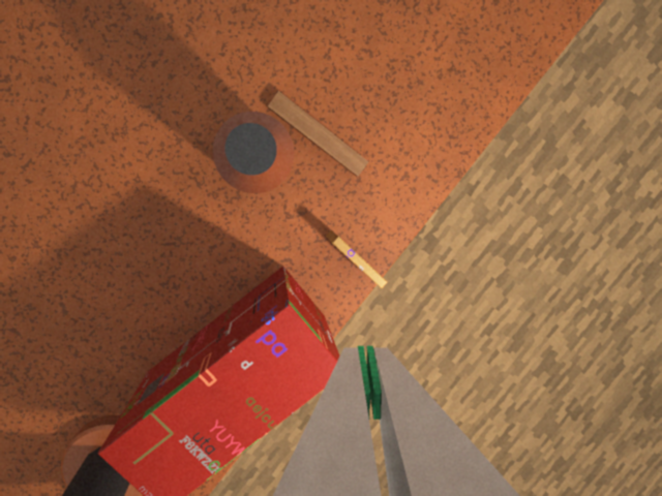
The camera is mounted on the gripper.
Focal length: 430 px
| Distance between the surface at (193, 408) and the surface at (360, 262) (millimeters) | 183 millimeters |
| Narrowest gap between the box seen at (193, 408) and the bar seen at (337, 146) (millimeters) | 114 millimeters |
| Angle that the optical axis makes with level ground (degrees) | 77° |
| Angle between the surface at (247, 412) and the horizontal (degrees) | 0° |
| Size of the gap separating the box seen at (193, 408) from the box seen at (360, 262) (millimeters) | 51 millimeters |
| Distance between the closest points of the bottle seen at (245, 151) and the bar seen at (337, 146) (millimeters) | 15 millimeters |
